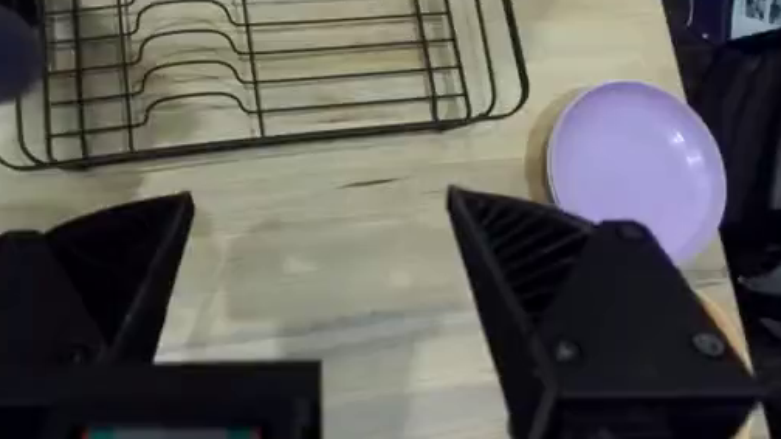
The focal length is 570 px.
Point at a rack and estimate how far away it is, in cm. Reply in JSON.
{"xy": [268, 11], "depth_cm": 53.0}
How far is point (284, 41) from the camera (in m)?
0.53
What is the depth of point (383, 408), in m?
0.47
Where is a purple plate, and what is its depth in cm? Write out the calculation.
Position in the image: (634, 159)
Edges: (558, 123), (723, 203)
Apparent span = sqrt((723 - 558)^2 + (203 - 123)^2) = 183 px
Physical span ≈ 17.5 cm
Distance = focal length * physical span / apparent span = 570 * 17.5 / 183 = 54.5 cm
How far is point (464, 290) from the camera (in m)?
0.50
